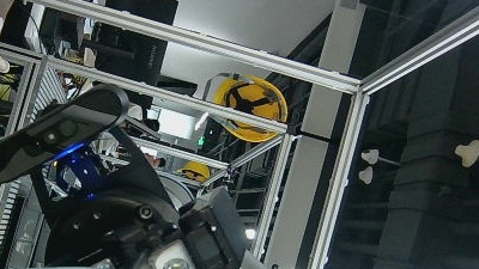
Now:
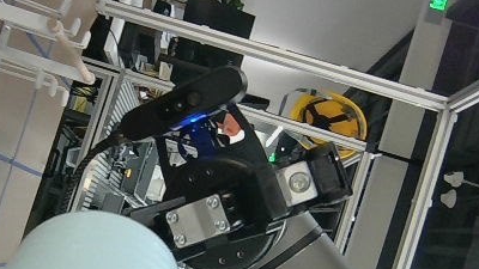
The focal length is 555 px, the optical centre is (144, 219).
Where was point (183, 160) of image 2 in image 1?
moved
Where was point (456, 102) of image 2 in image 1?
[368, 84]
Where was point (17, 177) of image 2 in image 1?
out of view
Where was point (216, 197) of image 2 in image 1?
moved
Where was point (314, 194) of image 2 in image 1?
moved
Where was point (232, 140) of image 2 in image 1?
moved
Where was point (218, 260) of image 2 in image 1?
moved
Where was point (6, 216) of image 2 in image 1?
out of view
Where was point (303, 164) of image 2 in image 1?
moved
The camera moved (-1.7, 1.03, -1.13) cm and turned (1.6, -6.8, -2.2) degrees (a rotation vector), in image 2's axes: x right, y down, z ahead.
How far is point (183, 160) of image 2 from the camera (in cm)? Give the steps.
In image 1: it moved, so can't triangulate
Estimated depth ≈ 38.2 cm
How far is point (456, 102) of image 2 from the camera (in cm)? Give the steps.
In image 1: (368, 84)
Lens distortion: small
Corrected for the turn = (368, 84) rotated by (-1.6, 6.8, 2.2) degrees = (452, 103)
Disparity in x = 452 - 456 = -4 px, too small to triangulate
Estimated depth ≈ 129.2 cm
